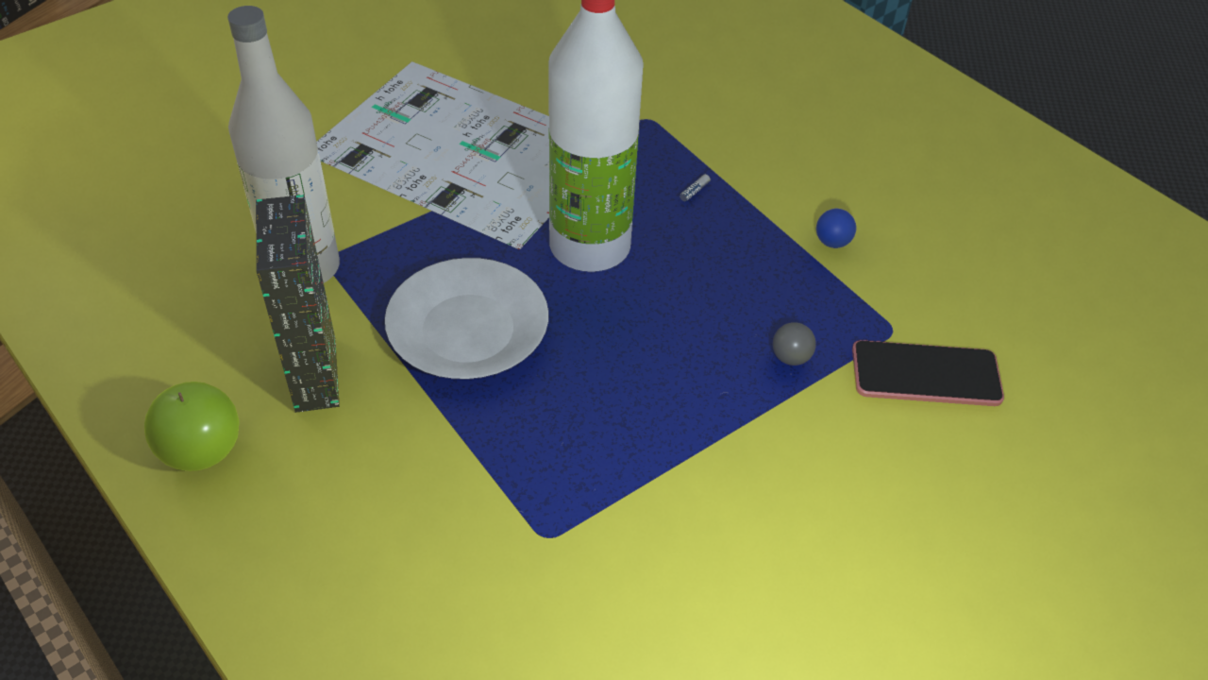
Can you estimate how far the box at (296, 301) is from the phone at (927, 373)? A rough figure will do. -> approx. 0.6 metres
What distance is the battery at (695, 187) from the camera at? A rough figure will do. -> approx. 1.3 metres
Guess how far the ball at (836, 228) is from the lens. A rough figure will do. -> approx. 1.2 metres
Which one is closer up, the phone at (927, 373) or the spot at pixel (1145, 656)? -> the spot at pixel (1145, 656)
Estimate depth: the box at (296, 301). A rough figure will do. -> approx. 1.0 metres
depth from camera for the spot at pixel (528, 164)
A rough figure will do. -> approx. 1.3 metres
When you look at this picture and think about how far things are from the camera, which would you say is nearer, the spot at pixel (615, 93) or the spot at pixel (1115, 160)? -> the spot at pixel (615, 93)
